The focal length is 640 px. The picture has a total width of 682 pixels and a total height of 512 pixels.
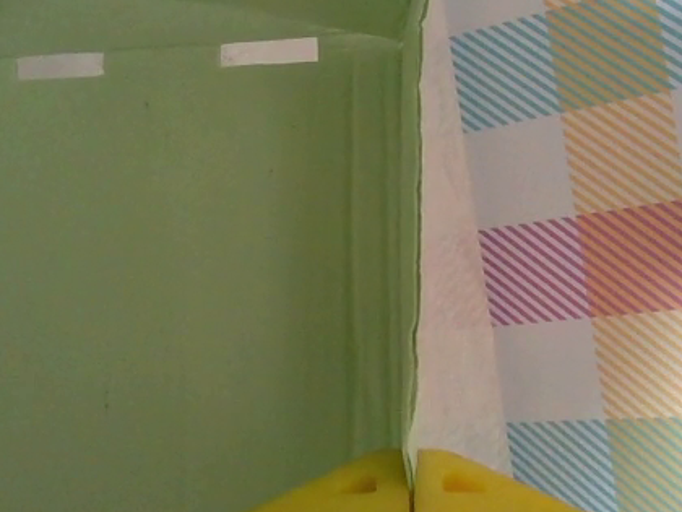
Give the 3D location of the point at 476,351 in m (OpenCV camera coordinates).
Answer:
(0.106, 0.075, 0.492)

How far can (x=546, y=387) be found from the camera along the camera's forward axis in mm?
547

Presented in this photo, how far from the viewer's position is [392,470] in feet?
0.27

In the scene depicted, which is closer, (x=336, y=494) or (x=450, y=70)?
(x=336, y=494)

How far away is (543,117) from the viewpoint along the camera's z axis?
53.1 cm

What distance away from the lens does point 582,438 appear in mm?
536

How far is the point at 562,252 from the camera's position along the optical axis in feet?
1.75

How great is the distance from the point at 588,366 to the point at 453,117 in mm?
240

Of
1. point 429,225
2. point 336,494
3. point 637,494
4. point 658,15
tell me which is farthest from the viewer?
point 637,494

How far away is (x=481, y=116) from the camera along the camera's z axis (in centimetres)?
55.5

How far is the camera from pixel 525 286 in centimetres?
54.8

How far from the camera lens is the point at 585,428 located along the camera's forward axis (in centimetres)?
53.4

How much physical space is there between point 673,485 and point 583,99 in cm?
32.9

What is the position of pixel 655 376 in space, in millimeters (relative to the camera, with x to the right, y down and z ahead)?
(259, 99, 504)

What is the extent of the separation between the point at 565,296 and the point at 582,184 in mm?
97

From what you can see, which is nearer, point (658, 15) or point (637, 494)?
point (658, 15)

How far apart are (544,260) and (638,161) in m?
0.11

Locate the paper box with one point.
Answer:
(133,309)
